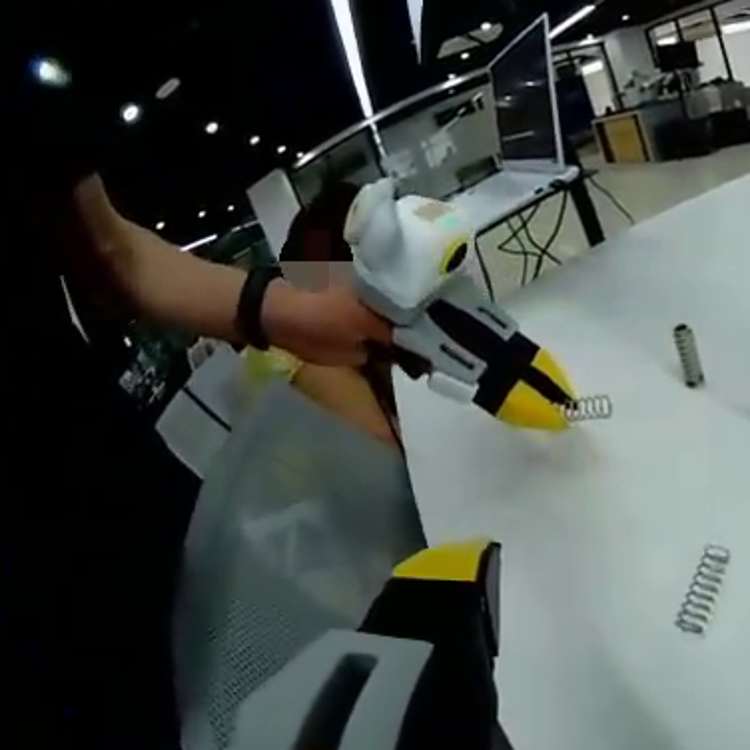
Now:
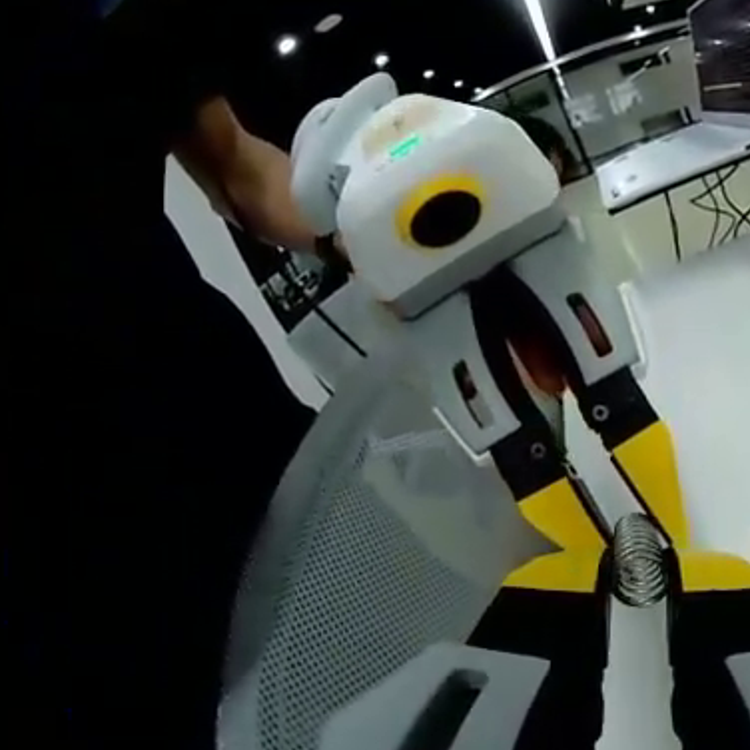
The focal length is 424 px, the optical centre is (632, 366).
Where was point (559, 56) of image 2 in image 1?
[376, 113]
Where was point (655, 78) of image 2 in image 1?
[468, 127]
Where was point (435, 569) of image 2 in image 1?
[327, 606]
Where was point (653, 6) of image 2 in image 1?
[467, 53]
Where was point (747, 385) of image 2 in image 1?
hidden
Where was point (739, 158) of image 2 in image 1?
[535, 200]
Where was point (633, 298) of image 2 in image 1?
hidden
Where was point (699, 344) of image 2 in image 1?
hidden
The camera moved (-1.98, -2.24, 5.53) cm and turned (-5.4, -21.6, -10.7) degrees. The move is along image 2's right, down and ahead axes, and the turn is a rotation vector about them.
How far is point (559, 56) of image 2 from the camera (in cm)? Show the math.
In image 1: (376, 113)
Lens distortion: too large to triangulate
Depth ≈ 443.5 cm
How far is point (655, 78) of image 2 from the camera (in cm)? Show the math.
In image 1: (468, 127)
Lens distortion: too large to triangulate
Depth ≈ 463.0 cm
